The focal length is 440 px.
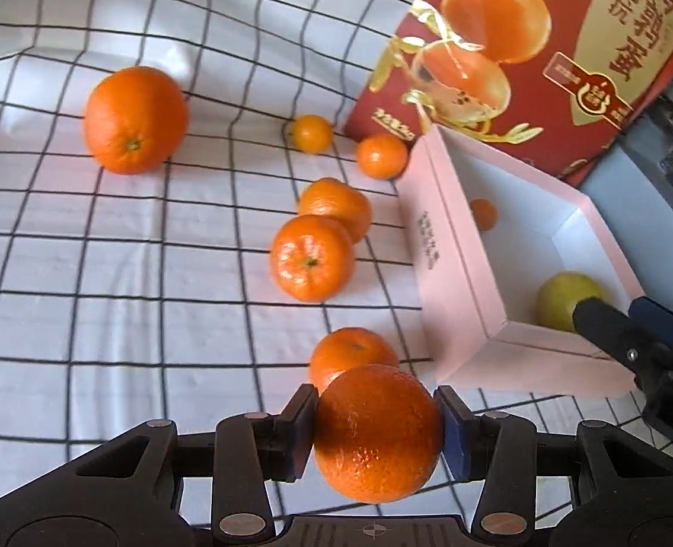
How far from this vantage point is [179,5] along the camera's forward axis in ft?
0.913

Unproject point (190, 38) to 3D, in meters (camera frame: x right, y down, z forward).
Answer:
(-0.111, -0.174, 0.284)

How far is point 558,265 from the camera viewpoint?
1.341ft

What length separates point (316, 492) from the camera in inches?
7.40

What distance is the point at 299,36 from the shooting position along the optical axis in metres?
0.361

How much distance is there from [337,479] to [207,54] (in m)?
0.302

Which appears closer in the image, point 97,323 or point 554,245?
point 97,323

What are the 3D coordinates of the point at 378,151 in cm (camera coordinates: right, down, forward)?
(3.2, -9.8, 34.9)

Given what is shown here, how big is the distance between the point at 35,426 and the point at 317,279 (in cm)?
16.1

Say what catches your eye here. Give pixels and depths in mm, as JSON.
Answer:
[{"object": "white grid-checked cloth", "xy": [45, 265], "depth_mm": 203}, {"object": "red snack bag", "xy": [549, 34], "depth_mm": 289}]

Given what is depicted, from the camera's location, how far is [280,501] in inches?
7.04

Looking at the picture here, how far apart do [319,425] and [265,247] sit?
168 mm

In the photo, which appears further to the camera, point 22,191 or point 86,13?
point 86,13

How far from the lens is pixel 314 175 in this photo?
0.343 meters

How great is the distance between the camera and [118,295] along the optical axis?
21.3 cm

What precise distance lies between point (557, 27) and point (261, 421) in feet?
1.159

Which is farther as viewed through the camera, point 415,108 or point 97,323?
point 415,108

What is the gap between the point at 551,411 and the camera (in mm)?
278
